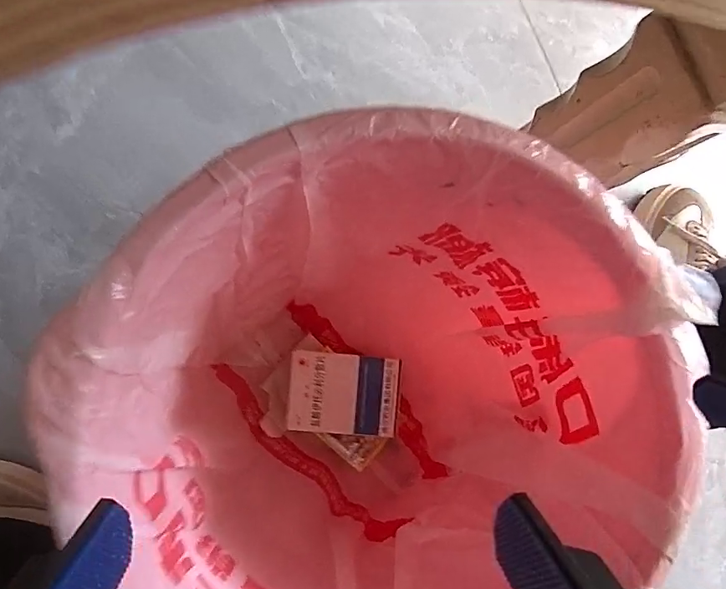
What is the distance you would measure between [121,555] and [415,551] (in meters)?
0.247

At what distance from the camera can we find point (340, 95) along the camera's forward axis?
1.533ft

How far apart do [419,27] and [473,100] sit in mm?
101

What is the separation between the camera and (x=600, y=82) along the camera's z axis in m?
0.278

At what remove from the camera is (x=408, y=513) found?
1.161 feet

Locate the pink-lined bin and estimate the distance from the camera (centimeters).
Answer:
(593, 232), 19.8 centimeters

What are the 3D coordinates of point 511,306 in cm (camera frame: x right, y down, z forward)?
(8.3, 0.5, 28.1)

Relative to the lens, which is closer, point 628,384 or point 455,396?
point 628,384

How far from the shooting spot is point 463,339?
0.335 meters

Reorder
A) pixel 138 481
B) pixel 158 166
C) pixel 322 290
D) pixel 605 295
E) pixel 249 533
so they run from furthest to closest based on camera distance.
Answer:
pixel 158 166 → pixel 322 290 → pixel 249 533 → pixel 605 295 → pixel 138 481

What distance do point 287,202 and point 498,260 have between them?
4.74 inches

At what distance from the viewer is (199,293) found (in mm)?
204

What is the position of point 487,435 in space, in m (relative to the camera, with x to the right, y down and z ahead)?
(0.085, 0.092, 0.329)

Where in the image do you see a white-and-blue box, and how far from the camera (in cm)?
(344, 393), 38.4 cm

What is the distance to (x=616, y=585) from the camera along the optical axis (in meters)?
0.073

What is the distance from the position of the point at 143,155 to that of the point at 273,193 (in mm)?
306

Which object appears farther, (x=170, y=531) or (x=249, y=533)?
(x=249, y=533)

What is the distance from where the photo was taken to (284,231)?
0.216 meters

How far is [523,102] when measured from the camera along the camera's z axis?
1.681ft
